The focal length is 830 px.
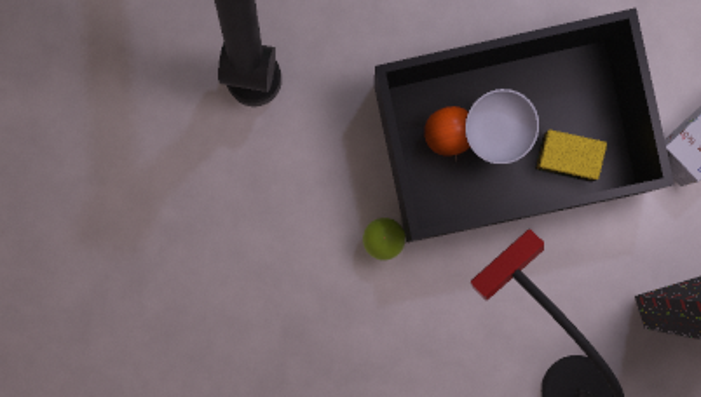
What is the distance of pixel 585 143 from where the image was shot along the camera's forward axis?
1311 mm

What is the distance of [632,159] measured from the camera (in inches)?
52.50

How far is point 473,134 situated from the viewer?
1.279 m

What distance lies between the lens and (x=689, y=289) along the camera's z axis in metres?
1.208

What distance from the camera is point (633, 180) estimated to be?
1339 millimetres

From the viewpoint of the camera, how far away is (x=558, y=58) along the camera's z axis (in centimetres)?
135.7

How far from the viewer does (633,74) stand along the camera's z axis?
1263 millimetres
